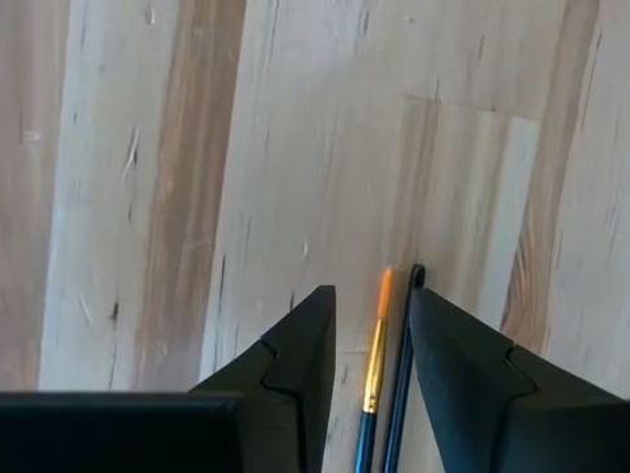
Report the depth value at the surface at x=40, y=29. Use a full sentence. -> The surface at x=40, y=29 lies at roughly 112 mm from the camera.
Report the depth value at the surface at x=248, y=233. Use a full sentence. -> The surface at x=248, y=233 lies at roughly 120 mm from the camera.
Report the depth value at the surface at x=330, y=356. Use a full sentence. -> The surface at x=330, y=356 lies at roughly 90 mm from the camera.
Report the depth value at the surface at x=282, y=135. Use a full sentence. -> The surface at x=282, y=135 lies at roughly 118 mm from the camera.
